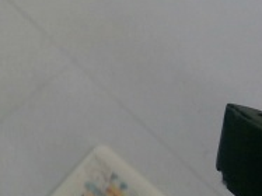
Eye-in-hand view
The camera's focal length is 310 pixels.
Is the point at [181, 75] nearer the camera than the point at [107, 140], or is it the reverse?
In this photo, of the point at [181, 75] and the point at [107, 140], the one closer to the camera is the point at [107, 140].
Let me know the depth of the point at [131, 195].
Along the camera's viewing axis, the point at [131, 195] is 16.1 cm out.
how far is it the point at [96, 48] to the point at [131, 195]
Measured point to point, the point at [96, 48] and the point at [131, 195] are 9.1 cm apart.
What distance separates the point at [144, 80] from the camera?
The scene depth at the point at [144, 80] is 19.2 cm.
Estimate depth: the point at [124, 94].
Relative to the camera, the point at [124, 94] sits at a depth of 18.5 cm.
